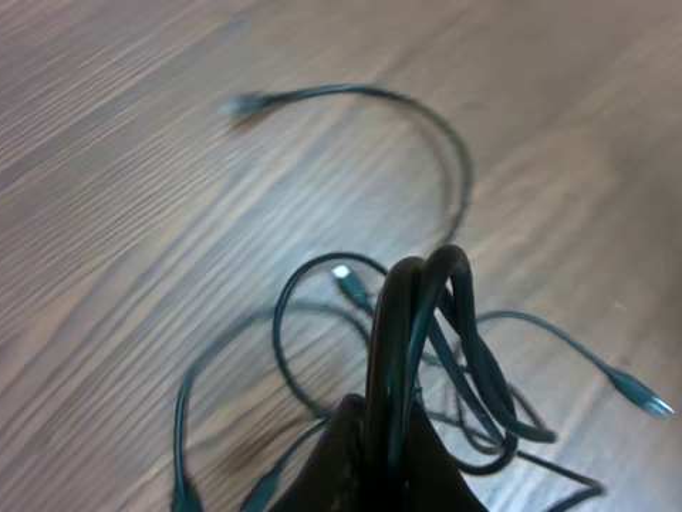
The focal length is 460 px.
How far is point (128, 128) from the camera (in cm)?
31.7
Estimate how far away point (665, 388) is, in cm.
34.7
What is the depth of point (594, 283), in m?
0.35
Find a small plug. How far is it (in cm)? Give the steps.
Location: (638, 393)
Opposite edges: (607, 371), (670, 416)
Apparent span = sqrt((670 - 607)^2 + (416 - 371)^2) = 77 px
Real span: about 6.0 cm
Distance from the camera = focal length * real span / apparent span = 460 * 6.0 / 77 = 35.8 cm
